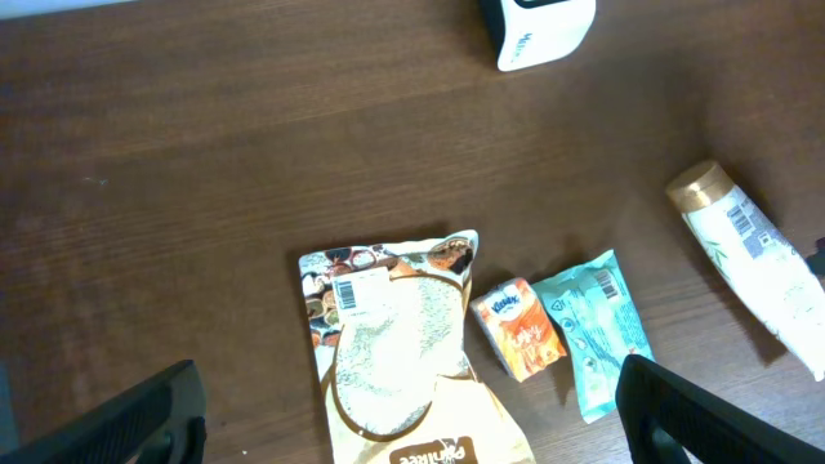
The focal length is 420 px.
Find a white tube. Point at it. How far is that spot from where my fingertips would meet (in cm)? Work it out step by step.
Where the fingertips would meet: pixel (408, 381), depth ≈ 9.5 cm
White tube: pixel (761, 264), depth ≈ 37.4 cm
Forward = object depth − fingertip depth = 37.4 − 9.5 = 27.9 cm
Right of the fingertips ≈ 31.5 cm
Down from the fingertips ≈ -0.5 cm
Distance = √(forward² + right² + down²) = √(27.9² + 31.5² + (-0.5)²) = 42.1 cm
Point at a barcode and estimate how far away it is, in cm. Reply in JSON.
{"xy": [737, 217], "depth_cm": 38.1}
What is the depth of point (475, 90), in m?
0.413
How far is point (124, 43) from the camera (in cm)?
38.6
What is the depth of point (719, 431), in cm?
6.5
